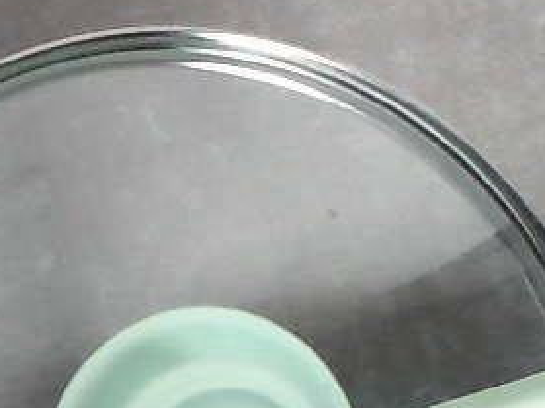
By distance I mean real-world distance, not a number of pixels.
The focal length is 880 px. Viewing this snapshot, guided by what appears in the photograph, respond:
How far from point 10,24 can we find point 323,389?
295 mm

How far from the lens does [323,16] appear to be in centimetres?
39.5

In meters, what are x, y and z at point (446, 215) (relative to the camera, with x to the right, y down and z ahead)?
(0.074, 0.005, 0.384)

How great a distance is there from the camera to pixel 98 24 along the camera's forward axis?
1.242ft

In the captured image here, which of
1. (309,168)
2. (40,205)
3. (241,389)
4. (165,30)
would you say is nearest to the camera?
(241,389)

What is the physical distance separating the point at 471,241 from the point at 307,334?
0.269 ft

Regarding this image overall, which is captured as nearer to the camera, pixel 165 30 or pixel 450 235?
pixel 165 30

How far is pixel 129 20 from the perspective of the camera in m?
0.381

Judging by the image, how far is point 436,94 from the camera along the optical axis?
1.294 feet

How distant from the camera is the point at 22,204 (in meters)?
0.353

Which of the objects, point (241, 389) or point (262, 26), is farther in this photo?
point (262, 26)

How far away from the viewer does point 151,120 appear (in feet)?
1.201

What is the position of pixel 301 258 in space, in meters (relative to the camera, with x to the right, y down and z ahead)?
(0.012, 0.023, 0.371)

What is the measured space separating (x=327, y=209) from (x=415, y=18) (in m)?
0.096

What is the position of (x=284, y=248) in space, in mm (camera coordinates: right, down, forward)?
(5, 19, 370)

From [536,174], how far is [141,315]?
180mm

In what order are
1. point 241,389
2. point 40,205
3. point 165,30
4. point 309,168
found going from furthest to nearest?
point 309,168 > point 40,205 > point 165,30 > point 241,389

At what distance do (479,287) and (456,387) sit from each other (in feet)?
0.142

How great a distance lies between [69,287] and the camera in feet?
1.151

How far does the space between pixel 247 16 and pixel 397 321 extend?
14.6 cm

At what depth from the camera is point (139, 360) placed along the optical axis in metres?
0.120

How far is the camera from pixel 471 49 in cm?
40.1

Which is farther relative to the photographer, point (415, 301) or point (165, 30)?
point (415, 301)
